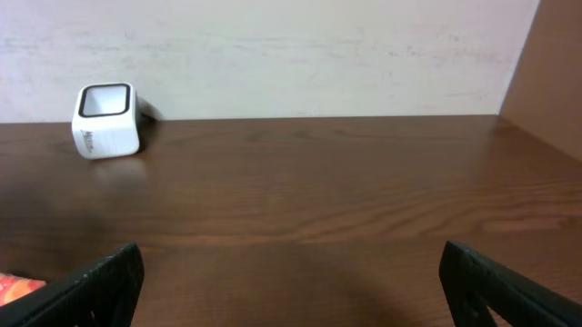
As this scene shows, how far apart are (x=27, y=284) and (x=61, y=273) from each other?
0.143ft

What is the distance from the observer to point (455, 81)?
614 mm

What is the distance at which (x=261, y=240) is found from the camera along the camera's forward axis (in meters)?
0.324

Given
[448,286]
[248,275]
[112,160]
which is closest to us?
[448,286]

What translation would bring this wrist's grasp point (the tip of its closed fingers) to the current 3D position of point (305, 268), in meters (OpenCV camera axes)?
(0.017, 0.070, 0.197)

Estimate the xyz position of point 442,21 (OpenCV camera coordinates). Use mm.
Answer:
(290, -266, 551)

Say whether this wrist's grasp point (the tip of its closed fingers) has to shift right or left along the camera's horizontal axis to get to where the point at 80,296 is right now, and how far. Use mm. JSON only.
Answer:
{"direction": "left", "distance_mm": 47}

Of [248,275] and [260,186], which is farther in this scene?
[260,186]

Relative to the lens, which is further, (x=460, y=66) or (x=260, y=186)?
(x=460, y=66)

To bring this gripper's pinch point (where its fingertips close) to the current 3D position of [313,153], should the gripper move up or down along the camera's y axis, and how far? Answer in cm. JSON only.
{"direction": "up", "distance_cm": 4.9}

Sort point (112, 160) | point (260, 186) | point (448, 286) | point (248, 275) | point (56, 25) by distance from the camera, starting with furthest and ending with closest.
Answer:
point (56, 25)
point (112, 160)
point (260, 186)
point (248, 275)
point (448, 286)

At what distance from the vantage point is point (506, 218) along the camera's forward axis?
0.363 meters

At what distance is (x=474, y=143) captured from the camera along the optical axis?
54.0 cm

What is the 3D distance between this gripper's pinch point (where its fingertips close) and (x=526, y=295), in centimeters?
6.1

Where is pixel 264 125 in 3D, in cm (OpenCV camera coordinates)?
(-4.8, -7.2, 58.3)

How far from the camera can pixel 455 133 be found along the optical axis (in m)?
0.572

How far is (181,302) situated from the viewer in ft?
0.845

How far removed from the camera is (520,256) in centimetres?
31.0

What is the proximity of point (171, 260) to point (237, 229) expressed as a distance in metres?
0.076

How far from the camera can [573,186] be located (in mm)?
426

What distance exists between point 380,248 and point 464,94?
0.484m

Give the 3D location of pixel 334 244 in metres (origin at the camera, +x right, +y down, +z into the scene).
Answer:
(0.050, 0.089, 0.320)

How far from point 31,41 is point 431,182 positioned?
0.699 m

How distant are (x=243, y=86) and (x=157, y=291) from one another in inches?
16.23

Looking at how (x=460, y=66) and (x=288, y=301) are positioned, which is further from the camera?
(x=460, y=66)

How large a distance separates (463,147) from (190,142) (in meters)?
0.485

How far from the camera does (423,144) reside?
528 mm
